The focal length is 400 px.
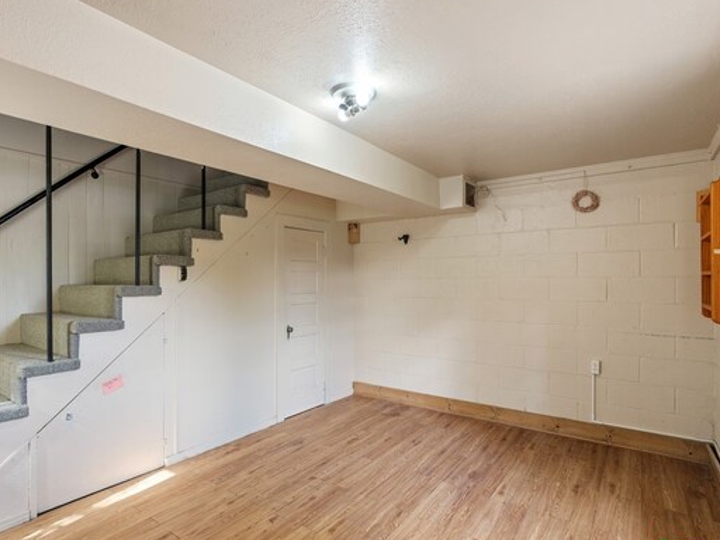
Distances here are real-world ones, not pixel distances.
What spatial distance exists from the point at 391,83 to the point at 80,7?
134cm

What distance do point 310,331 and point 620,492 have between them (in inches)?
113

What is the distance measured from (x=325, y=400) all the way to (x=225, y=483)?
190 cm

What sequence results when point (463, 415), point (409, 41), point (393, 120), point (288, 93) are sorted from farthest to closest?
point (463, 415) → point (393, 120) → point (288, 93) → point (409, 41)

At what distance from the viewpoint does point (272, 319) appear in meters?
3.83

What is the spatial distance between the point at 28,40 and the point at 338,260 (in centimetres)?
370

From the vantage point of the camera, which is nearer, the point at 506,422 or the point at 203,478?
the point at 203,478

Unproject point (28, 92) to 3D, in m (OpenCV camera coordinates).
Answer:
(-1.23, -0.66, 1.39)

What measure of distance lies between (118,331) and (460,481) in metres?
2.61

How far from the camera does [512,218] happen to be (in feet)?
13.3

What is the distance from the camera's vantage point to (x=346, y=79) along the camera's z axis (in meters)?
1.99

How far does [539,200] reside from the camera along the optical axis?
393cm

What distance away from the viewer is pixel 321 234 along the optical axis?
14.8 feet

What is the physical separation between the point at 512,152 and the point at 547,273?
4.16 ft

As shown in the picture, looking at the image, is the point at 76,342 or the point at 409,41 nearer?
the point at 409,41

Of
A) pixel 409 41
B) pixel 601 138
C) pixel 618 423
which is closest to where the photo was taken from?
pixel 409 41

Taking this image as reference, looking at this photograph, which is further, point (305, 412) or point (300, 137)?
point (305, 412)

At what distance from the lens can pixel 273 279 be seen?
12.7 feet

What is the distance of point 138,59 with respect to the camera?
153 cm

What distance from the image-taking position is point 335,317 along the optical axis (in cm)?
472

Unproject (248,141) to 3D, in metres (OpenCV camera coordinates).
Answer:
(-0.57, -0.65, 1.98)

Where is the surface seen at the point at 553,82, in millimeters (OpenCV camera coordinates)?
(956, -939, 2118)

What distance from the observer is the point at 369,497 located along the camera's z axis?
256 cm
